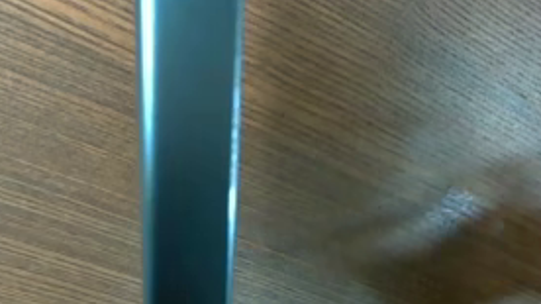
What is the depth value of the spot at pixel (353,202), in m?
0.271 m
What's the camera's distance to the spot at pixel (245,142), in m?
0.245 m
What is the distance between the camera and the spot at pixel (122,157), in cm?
23.5 cm
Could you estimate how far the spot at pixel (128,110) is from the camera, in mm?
227 mm
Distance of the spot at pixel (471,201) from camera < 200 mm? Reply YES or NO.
NO
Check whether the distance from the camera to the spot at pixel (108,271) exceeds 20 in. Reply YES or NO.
NO
